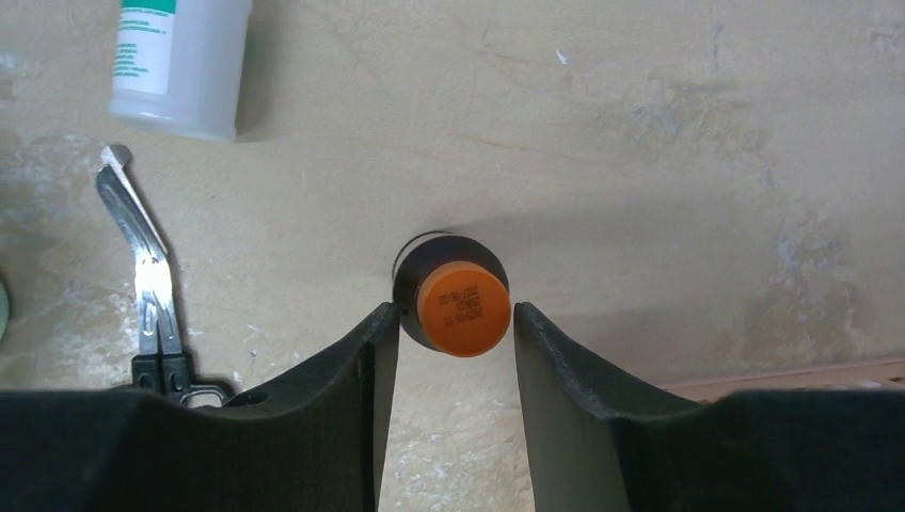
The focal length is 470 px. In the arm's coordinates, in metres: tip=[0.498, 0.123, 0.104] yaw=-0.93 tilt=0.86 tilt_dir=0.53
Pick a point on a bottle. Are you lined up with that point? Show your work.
Bottle: pixel (180, 40)
Spot straight below the gripper: (456, 310)
Gap right in the picture ≈ -0.099 m
Gap up in the picture ≈ 0.099 m
Picture right, in the arm's axes = (cos(yaw), sin(yaw)) = (cos(-0.93), sin(-0.93)) = (0.598, -0.802)
Picture up, in the arm's axes = (-sin(yaw), cos(yaw)) = (0.802, 0.598)
Move = gap right × picture right + gap up × picture up = -0.099 × (0.598, -0.802) + 0.099 × (0.802, 0.598) = (0.020, 0.139) m
New position = tip + move = (0.498, 0.123) + (0.020, 0.139) = (0.518, 0.262) m
Length of the move = √(0.020² + 0.139²) = 0.140 m
Lined up (within 0.02 m)? 0.140 ≥ 0.02, so no
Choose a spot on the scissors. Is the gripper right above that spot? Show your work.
Scissors: pixel (161, 363)
Spot straight below the gripper: (456, 310)
Gap right in the picture ≈ -0.132 m
Gap up in the picture ≈ -0.035 m
Picture right, in the arm's axes = (cos(yaw), sin(yaw)) = (cos(-0.93), sin(-0.93)) = (0.598, -0.802)
Picture up, in the arm's axes = (-sin(yaw), cos(yaw)) = (0.802, 0.598)
Move = gap right × picture right + gap up × picture up = -0.132 × (0.598, -0.802) + (-0.035) × (0.802, 0.598) = (-0.107, 0.085) m
New position = tip + move = (0.498, 0.123) + (-0.107, 0.085) = (0.391, 0.208) m
Length of the move = √((-0.107)² + 0.085²) = 0.137 m
Lined up (within 0.02 m)? 0.137 ≥ 0.02, so no
